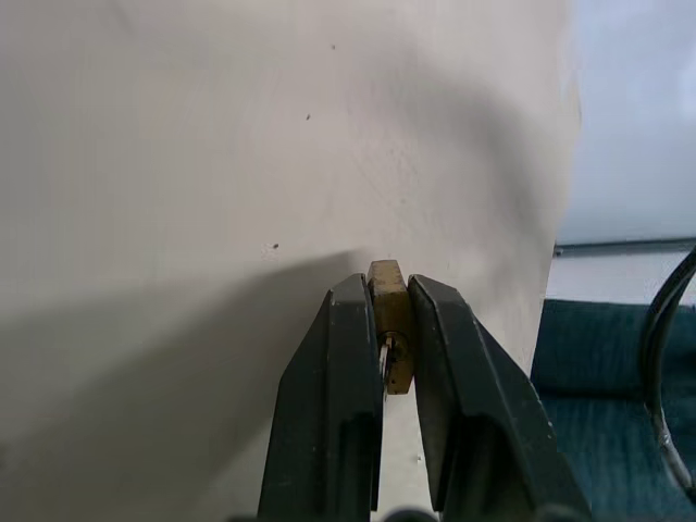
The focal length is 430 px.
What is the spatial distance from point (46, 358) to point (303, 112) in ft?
0.23

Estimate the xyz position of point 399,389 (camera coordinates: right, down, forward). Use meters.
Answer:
(0.011, 0.028, 0.094)

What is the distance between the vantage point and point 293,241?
0.10 m

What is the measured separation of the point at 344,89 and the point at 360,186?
2.6 centimetres

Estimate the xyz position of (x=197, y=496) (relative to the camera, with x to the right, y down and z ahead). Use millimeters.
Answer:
(-27, 41, 74)

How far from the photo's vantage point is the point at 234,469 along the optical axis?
0.263 feet

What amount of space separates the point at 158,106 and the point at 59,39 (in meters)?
0.02

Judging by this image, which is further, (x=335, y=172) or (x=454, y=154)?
(x=454, y=154)

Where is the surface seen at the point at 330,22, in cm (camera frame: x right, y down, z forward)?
(-0.5, -6.3, 11.0)

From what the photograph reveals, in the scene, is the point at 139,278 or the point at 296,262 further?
the point at 296,262

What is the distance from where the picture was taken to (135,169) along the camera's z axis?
0.07 meters

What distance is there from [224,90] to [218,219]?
2.5 cm

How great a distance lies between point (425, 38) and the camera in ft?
0.51

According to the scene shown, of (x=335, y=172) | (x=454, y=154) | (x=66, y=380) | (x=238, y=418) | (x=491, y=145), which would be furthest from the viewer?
(x=491, y=145)

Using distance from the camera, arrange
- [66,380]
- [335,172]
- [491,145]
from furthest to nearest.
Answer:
[491,145]
[335,172]
[66,380]

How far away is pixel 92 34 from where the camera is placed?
63 millimetres

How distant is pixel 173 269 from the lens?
73mm

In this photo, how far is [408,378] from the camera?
0.09 meters

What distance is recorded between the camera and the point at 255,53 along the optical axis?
89mm

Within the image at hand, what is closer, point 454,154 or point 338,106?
point 338,106

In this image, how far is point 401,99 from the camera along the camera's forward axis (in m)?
0.14

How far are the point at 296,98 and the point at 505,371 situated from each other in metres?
0.07

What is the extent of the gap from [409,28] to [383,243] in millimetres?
77
